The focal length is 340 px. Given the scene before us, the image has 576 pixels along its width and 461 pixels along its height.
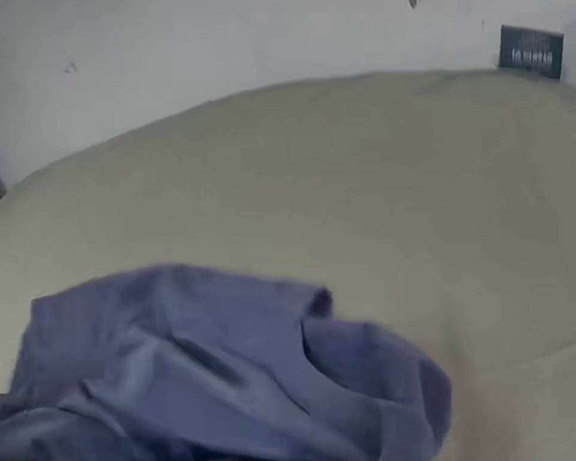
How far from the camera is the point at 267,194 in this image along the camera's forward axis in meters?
0.350

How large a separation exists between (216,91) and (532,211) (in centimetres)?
85.8

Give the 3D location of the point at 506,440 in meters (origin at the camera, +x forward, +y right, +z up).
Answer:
(0.119, 0.102, -0.101)

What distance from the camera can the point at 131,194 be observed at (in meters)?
0.471

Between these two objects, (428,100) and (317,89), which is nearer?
(428,100)

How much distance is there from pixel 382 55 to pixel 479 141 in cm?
54.0

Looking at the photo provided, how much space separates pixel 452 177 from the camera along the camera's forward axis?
302 mm

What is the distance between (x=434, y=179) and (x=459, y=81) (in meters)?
0.435

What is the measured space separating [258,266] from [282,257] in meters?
0.020

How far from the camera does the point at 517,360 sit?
0.149 meters

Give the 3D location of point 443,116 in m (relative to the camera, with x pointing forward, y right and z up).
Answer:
(0.436, 0.200, 0.169)

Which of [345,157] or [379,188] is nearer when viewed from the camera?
[379,188]

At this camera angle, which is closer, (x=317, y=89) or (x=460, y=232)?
(x=460, y=232)

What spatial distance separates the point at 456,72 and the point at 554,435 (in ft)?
2.589

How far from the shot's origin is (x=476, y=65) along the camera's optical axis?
2.422 ft

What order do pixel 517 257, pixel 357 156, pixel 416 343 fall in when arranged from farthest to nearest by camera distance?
pixel 357 156
pixel 517 257
pixel 416 343

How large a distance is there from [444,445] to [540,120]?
47.6 centimetres

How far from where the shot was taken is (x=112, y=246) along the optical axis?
369 millimetres

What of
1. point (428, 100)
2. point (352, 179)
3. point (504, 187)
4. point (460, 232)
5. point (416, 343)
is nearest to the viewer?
point (416, 343)

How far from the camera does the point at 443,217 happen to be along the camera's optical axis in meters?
0.258

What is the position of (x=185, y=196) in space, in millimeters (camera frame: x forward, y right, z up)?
(402, -120, 43)

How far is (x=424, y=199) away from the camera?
283 millimetres

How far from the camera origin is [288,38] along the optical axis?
803mm
